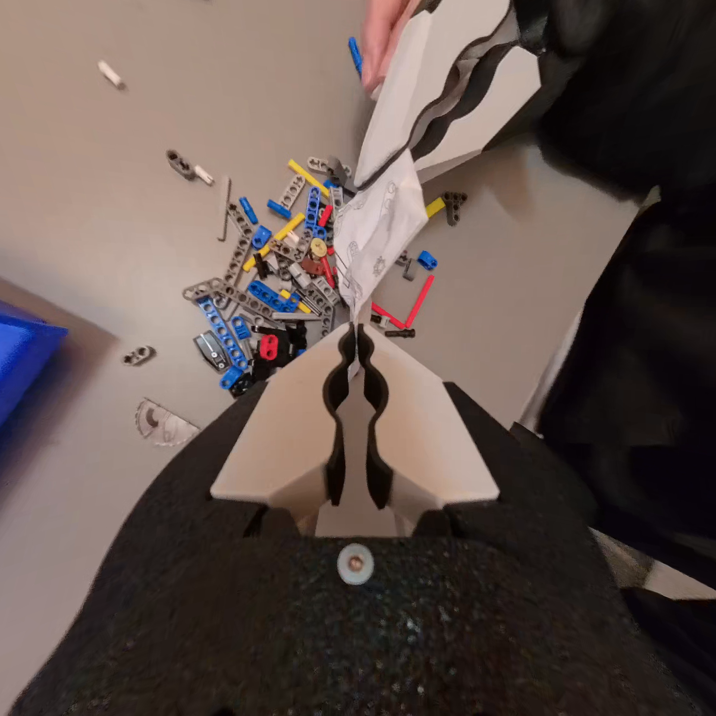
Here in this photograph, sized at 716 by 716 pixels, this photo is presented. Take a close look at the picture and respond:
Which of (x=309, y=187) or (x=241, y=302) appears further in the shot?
(x=309, y=187)

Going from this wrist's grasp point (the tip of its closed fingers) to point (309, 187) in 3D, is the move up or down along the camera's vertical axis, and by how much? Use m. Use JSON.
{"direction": "up", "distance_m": 0.104}

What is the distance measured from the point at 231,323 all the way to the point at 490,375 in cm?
22.2

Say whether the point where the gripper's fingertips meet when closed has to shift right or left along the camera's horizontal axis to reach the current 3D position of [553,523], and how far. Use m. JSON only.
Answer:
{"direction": "right", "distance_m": 0.039}

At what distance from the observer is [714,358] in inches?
10.07

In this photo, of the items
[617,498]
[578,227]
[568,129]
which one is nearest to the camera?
[568,129]

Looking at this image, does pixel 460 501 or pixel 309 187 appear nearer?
pixel 460 501

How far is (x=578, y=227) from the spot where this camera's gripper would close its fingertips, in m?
0.289

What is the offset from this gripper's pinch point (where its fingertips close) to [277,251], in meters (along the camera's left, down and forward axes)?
(0.052, -0.054, 0.041)

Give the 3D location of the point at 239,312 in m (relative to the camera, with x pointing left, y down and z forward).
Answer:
(0.078, -0.030, 0.198)

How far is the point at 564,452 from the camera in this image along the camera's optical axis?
366 millimetres

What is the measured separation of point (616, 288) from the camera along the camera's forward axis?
33.7 centimetres

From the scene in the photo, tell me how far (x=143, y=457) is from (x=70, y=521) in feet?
0.162

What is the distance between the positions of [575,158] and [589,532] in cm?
35.0

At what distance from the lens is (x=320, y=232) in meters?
0.209

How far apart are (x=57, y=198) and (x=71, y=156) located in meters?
0.024

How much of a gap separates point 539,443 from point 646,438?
93 millimetres

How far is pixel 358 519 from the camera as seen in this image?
0.785ft

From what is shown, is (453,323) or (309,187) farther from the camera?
(453,323)

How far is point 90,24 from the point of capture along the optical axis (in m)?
0.163

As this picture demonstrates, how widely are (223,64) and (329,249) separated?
125 millimetres

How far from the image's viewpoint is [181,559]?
2.12 inches

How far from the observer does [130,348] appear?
179 millimetres

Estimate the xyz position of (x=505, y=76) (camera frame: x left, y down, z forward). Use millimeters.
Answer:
(-69, -132, 141)

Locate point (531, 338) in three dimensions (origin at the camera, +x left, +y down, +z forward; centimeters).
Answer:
(-16.7, -1.8, 28.9)

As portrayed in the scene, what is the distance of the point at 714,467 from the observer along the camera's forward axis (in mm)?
262

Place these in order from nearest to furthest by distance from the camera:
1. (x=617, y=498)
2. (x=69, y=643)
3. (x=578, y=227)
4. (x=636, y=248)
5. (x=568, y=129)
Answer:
(x=69, y=643), (x=568, y=129), (x=578, y=227), (x=636, y=248), (x=617, y=498)
